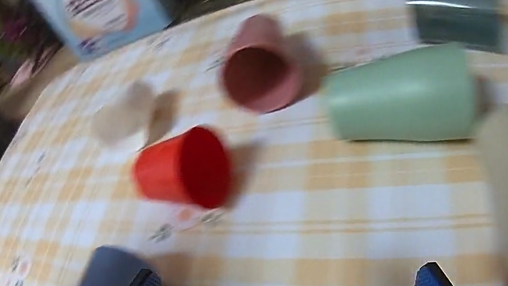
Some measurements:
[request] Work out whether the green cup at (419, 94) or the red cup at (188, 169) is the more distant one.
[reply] red cup
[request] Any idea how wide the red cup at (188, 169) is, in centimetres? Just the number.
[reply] 5.4
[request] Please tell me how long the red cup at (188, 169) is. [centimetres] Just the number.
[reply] 7.9
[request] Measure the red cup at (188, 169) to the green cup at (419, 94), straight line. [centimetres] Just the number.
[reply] 17.0
